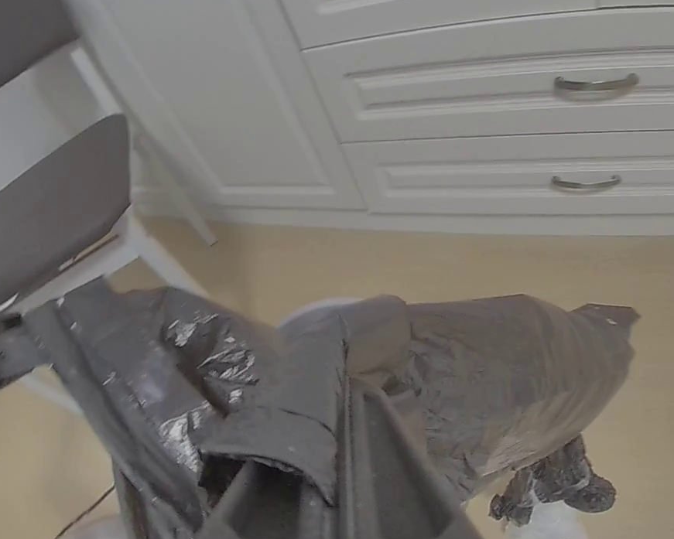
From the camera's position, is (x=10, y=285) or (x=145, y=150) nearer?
(x=10, y=285)

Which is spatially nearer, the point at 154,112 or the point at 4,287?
the point at 4,287

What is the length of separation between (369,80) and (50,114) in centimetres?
89.4

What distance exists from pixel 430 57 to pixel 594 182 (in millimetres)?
338

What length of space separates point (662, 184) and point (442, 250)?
41.5cm

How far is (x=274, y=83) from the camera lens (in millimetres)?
587

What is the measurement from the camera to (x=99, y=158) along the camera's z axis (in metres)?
0.562

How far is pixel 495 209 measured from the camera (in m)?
0.687

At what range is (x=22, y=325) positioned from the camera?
222mm

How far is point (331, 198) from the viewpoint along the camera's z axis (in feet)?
2.645

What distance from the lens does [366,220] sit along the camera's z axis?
33.00 inches

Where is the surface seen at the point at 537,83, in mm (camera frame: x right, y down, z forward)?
(267, -233, 453)

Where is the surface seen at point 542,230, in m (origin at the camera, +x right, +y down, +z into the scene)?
(0.384, -0.061, 0.704)

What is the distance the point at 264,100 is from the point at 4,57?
0.493m

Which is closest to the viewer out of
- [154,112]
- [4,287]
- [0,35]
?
[4,287]

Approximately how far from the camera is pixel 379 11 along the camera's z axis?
0.434 metres

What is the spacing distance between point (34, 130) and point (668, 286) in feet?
4.751

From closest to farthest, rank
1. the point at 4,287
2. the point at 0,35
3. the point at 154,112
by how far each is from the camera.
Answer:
the point at 4,287 < the point at 0,35 < the point at 154,112

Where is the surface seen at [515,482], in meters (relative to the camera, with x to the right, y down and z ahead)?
(0.215, 0.269, 0.456)

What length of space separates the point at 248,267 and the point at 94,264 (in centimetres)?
46.7

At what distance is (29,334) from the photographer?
22.2cm

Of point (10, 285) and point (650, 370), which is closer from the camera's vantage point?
point (10, 285)

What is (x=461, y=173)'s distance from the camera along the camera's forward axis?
0.637 metres
